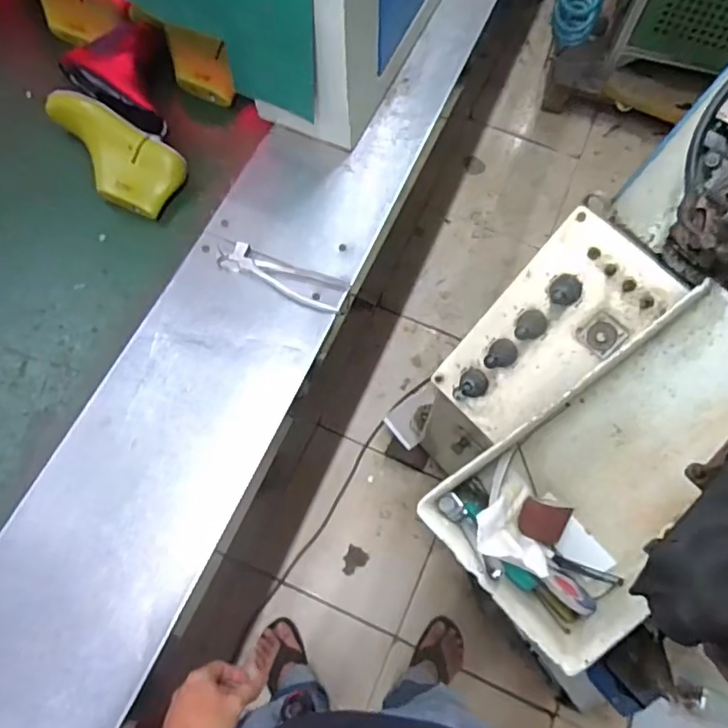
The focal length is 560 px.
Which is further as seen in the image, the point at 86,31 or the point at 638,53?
the point at 638,53

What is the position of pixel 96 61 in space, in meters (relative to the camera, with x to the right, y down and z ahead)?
(-0.435, -0.491, 0.926)

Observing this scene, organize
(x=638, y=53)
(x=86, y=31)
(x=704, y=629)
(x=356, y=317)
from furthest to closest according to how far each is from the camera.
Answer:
1. (x=638, y=53)
2. (x=356, y=317)
3. (x=86, y=31)
4. (x=704, y=629)

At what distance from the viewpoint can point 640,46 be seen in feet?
6.189

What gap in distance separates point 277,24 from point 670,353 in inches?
25.77

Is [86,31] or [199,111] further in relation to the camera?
[86,31]

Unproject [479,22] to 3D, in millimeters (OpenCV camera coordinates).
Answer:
(217, -641, 1055)

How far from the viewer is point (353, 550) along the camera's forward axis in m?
1.411

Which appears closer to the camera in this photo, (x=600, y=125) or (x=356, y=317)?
(x=356, y=317)

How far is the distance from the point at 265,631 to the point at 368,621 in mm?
251

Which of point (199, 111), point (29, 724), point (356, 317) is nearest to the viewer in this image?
point (29, 724)

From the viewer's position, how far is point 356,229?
2.720 ft

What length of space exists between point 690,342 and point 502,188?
1.415 metres

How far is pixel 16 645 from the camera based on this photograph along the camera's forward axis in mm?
641

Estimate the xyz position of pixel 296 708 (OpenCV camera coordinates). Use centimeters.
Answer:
(-7.8, 39.8, 63.4)

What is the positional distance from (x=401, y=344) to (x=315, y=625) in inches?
30.73

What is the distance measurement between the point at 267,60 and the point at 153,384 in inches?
19.42

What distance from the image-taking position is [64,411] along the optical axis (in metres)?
0.744

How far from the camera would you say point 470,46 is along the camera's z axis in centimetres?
101.0

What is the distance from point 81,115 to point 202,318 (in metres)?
0.389

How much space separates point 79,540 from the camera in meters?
0.672

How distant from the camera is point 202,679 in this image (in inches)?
24.67

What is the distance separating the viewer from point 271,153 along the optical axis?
2.892ft
